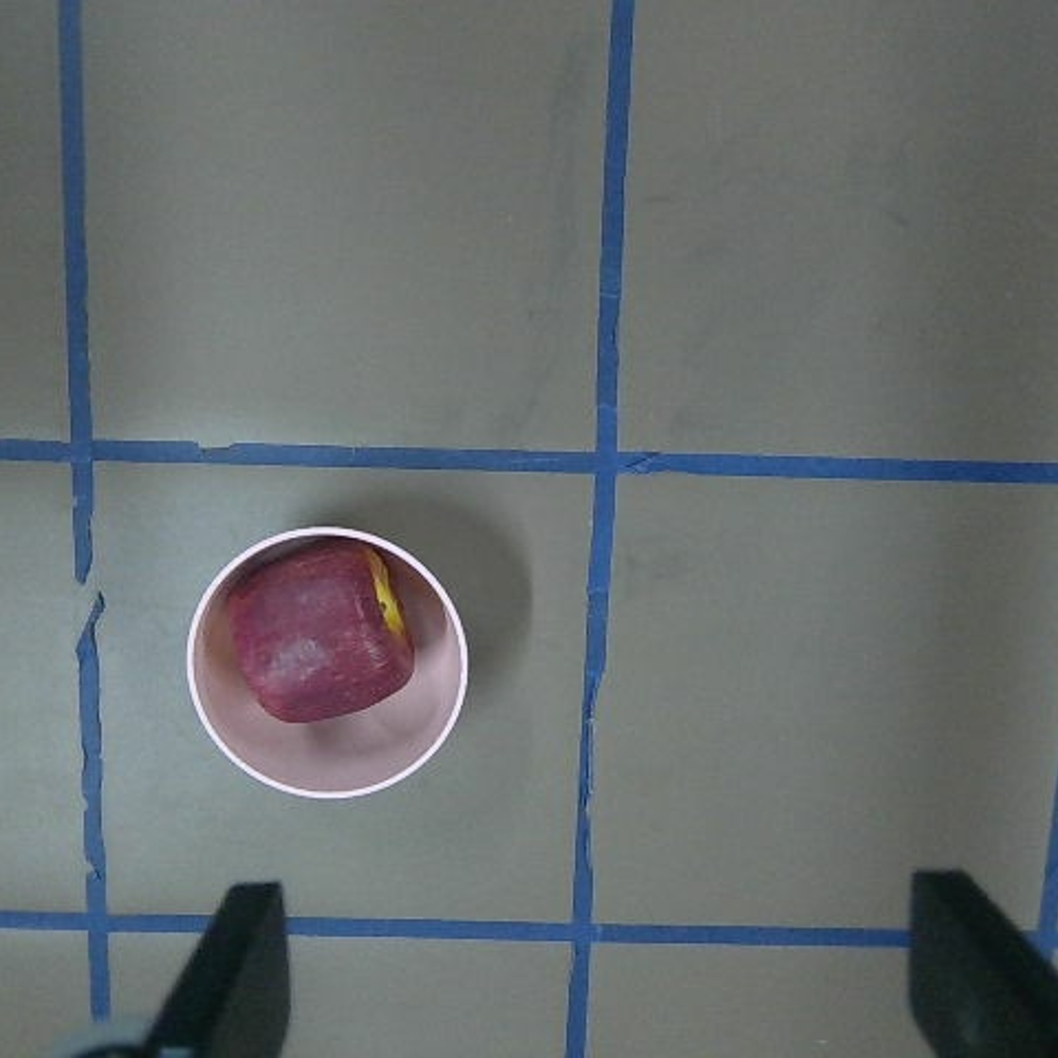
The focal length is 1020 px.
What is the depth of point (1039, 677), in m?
0.50
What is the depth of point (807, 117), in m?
0.46
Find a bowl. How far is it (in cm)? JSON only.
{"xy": [351, 754], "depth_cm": 47.1}
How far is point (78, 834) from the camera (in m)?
0.51
